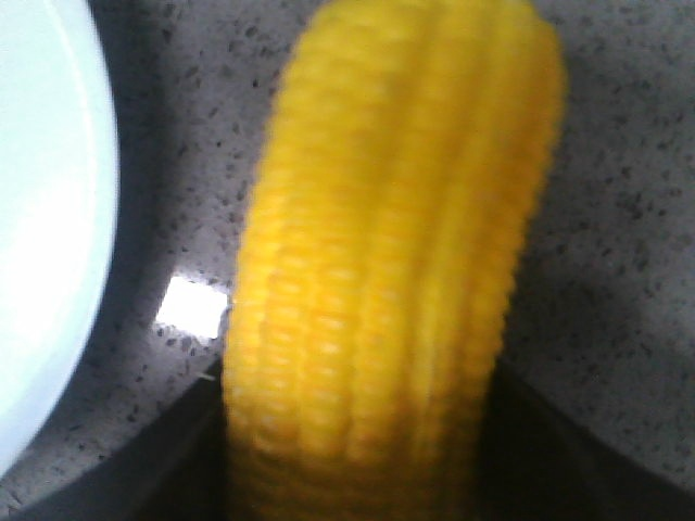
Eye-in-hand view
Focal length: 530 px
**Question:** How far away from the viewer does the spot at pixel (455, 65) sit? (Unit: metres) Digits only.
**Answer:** 0.083

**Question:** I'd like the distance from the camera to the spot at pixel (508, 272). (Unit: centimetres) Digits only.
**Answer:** 9.0

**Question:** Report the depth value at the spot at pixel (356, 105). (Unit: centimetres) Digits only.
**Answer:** 8.4

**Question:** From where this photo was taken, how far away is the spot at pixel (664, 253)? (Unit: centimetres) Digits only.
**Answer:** 13.0

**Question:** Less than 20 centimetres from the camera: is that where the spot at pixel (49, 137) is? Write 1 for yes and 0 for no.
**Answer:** 1

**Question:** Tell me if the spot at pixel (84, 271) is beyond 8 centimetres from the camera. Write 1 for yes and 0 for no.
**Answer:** 1

